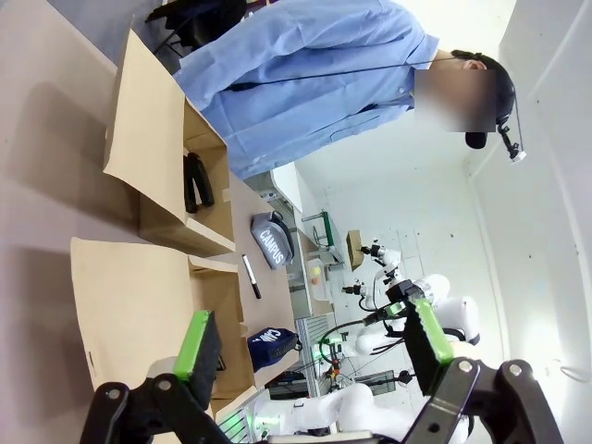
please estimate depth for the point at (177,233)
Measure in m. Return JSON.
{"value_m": 0.5}
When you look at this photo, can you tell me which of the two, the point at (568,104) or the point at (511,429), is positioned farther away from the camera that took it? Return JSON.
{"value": "point at (568,104)"}
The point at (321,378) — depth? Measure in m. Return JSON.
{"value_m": 2.1}
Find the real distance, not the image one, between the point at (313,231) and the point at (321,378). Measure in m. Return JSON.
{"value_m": 1.0}
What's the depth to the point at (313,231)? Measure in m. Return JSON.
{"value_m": 2.5}
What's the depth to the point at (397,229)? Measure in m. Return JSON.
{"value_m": 3.5}
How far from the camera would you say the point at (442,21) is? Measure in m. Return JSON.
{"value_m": 2.1}
